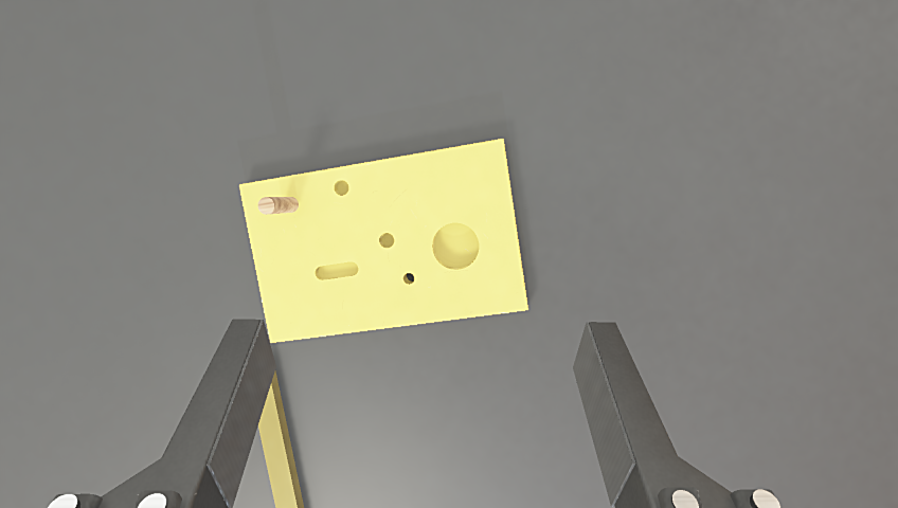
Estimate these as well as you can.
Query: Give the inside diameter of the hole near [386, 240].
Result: 0.3 in
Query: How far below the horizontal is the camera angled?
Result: 80 degrees
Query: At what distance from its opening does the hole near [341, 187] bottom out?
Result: 0.2 in
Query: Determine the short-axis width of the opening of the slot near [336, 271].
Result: 0.3 in
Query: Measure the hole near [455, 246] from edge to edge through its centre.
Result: 0.9 in
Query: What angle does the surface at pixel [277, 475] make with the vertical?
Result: 90 degrees
